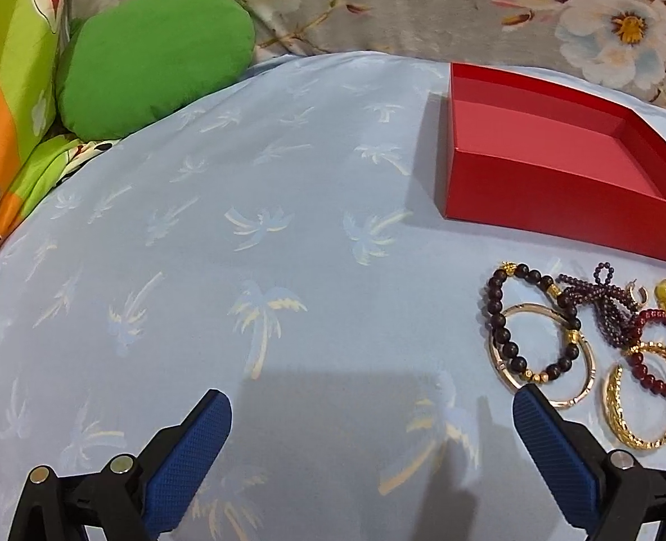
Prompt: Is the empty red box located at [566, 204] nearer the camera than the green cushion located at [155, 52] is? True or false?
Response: true

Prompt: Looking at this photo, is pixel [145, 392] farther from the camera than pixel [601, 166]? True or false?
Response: false

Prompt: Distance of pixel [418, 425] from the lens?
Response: Roughly 0.130 meters.

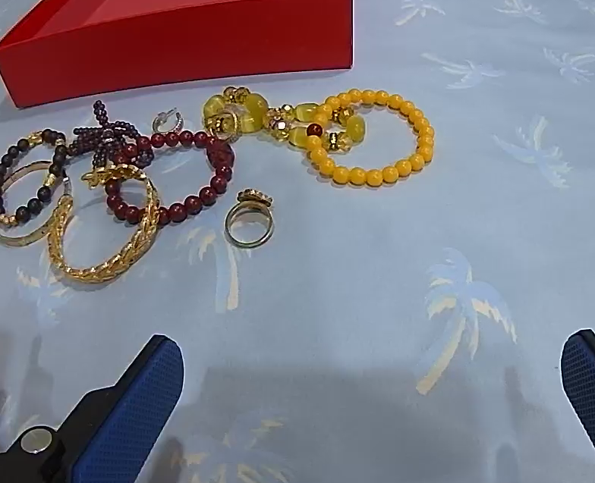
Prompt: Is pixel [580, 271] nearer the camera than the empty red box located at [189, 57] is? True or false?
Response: true

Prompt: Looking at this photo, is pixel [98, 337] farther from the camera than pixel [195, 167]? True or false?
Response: false

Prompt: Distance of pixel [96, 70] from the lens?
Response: Roughly 0.259 meters.

